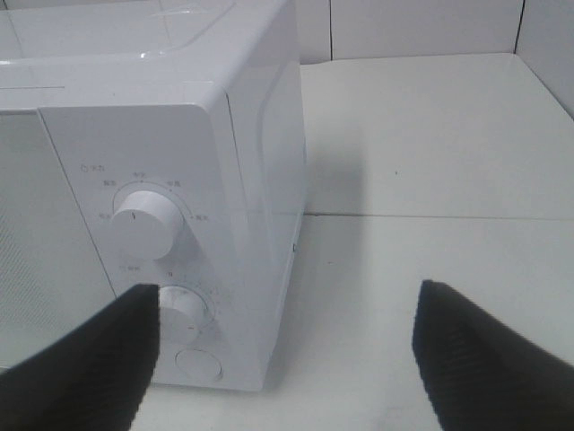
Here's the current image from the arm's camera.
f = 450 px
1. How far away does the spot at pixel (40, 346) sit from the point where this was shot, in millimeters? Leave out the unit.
364
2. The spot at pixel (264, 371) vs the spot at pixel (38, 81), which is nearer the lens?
spot at pixel (38, 81)
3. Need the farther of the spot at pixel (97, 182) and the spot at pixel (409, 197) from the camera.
spot at pixel (409, 197)
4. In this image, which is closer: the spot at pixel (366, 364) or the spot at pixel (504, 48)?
spot at pixel (366, 364)
